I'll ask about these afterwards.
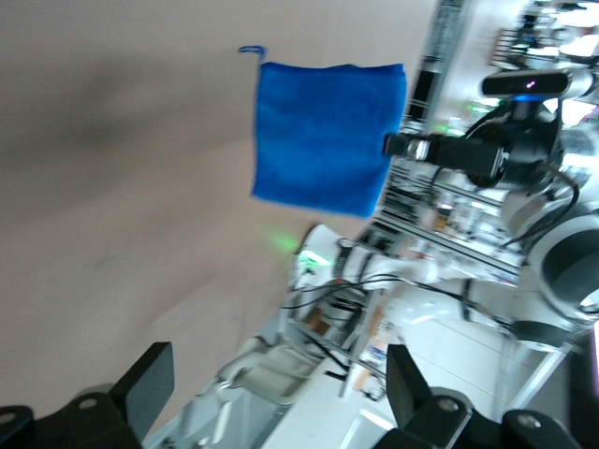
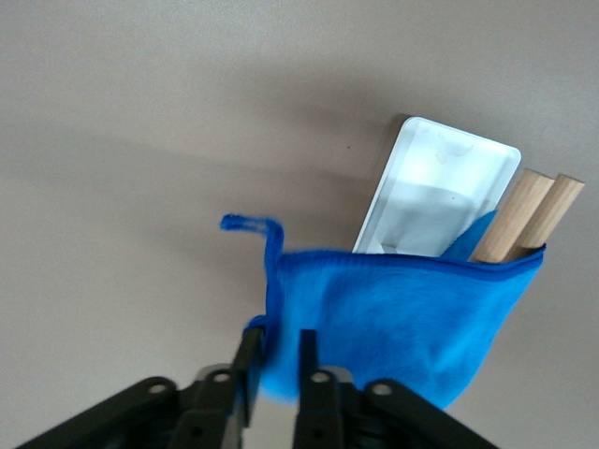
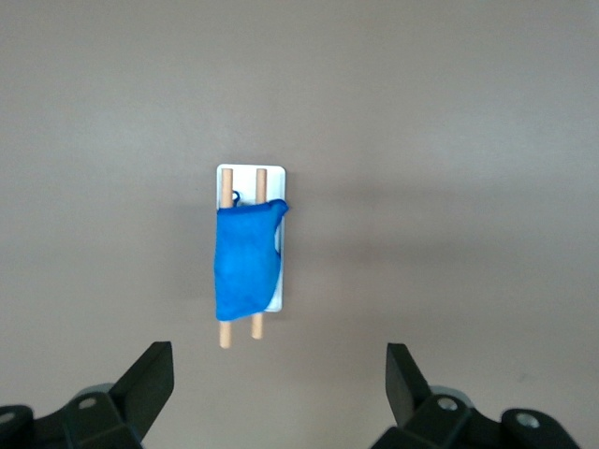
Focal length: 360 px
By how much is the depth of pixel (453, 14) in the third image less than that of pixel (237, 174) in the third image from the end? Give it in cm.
15.4 cm

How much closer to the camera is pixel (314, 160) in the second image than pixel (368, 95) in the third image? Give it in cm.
25.3 cm

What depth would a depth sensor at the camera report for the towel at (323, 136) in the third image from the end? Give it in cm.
38.7 cm

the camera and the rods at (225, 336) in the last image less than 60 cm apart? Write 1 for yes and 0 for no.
1

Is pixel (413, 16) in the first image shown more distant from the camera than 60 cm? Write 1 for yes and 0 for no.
1

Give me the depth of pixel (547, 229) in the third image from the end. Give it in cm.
49.9 cm

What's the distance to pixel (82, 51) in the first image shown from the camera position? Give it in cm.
39.1 cm

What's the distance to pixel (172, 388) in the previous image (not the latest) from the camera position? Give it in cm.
11.1 cm

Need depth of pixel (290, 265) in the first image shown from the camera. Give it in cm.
110.8 cm

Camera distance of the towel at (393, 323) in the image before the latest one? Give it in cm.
18.0 cm

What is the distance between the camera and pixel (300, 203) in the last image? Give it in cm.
59.4 cm

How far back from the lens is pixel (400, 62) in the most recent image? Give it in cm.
56.5 cm

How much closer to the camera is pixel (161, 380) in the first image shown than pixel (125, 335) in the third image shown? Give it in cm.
48.0 cm

